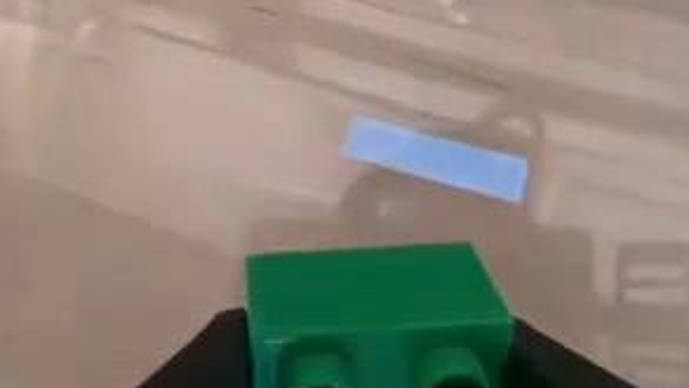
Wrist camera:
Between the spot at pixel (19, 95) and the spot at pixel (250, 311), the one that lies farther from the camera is the spot at pixel (19, 95).
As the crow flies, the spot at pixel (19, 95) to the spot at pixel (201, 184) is 5 cm.
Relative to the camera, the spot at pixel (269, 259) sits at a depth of 10 cm.
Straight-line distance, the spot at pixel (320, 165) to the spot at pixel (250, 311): 7 cm.
